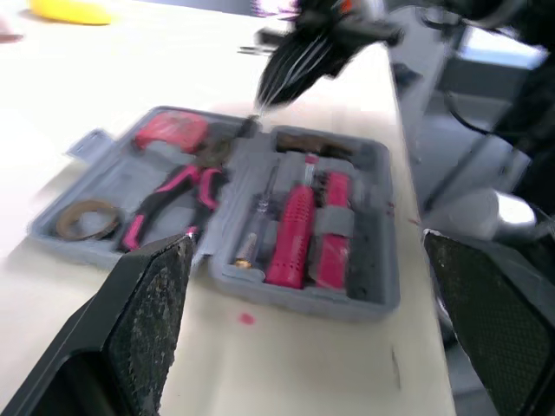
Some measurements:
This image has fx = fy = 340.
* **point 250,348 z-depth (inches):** 7.7
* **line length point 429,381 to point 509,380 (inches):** 5.7
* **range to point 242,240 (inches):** 9.4
